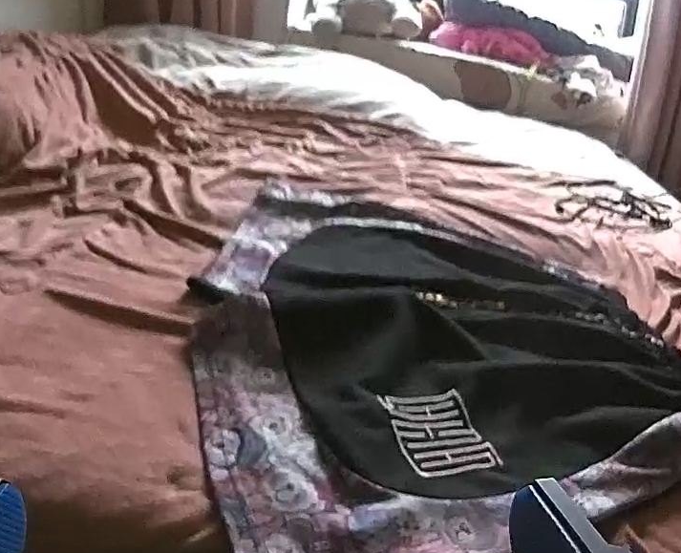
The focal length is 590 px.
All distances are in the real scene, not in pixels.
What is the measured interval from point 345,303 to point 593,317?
0.919 ft

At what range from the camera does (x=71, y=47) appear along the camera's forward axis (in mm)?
1014

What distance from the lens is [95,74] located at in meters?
0.996

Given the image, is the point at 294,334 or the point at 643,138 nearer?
the point at 294,334

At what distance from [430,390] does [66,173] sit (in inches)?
22.69

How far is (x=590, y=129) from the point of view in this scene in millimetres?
1857

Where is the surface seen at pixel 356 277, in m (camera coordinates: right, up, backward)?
(0.017, -0.001, -0.597)

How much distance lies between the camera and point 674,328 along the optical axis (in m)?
0.648

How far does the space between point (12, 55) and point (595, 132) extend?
5.776 feet

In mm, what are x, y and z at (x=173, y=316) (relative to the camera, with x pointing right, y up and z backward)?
(-142, -34, -486)

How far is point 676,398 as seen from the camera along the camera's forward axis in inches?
17.71

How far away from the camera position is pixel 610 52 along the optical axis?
1911 mm

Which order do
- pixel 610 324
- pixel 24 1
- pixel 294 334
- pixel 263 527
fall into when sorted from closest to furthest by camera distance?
1. pixel 263 527
2. pixel 294 334
3. pixel 610 324
4. pixel 24 1

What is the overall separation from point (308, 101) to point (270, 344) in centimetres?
90.2

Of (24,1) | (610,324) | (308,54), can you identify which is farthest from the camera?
(308,54)

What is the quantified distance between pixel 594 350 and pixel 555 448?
0.151 m

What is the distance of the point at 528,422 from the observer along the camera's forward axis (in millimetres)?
426

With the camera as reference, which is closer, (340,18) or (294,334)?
(294,334)

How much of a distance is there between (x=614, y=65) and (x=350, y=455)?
207.5 centimetres

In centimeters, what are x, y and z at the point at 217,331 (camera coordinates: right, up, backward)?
(-9.7, -4.4, -45.6)

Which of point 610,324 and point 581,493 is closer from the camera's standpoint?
point 581,493

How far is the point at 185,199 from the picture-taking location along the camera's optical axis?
0.746 metres

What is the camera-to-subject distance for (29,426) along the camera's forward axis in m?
0.329
